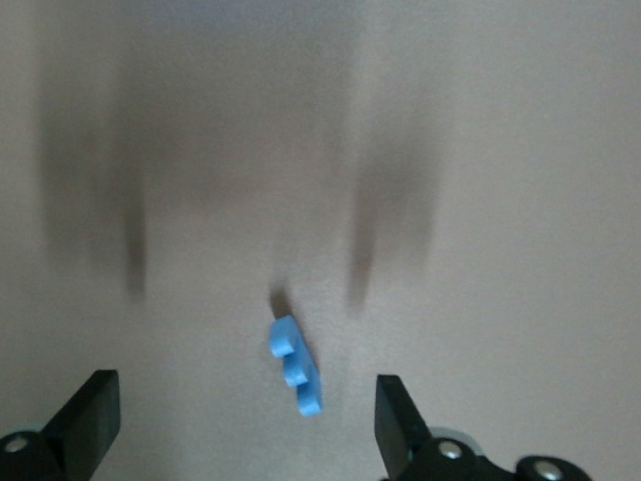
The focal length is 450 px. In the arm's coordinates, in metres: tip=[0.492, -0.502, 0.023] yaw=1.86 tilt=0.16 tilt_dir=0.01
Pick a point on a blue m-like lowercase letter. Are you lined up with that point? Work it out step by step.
Blue m-like lowercase letter: at (293, 364)
Spot straight below the gripper: (256, 353)
Error right in the image ≈ 0.016 m
Error up in the image ≈ 0.006 m (measured in the arm's xy plane; from this camera angle, the point appears below the landing spot)
Image right, in the arm's axes = (cos(yaw), sin(yaw)) = (cos(1.86), sin(1.86)) = (-0.285, 0.958)
Image up, in the arm's axes = (-sin(yaw), cos(yaw)) = (-0.958, -0.285)
Move = error right · image right + error up · image up = 0.016 · (-0.285, 0.958) + 0.006 · (-0.958, -0.285) = (-0.010, 0.014) m
Goal = tip + move = (0.492, -0.502) + (-0.010, 0.014) = (0.482, -0.488) m
Distance to move = √((-0.010)² + 0.014²) = 0.017 m
Lined up (within 0.02 m)? 0.017 < 0.02, so yes
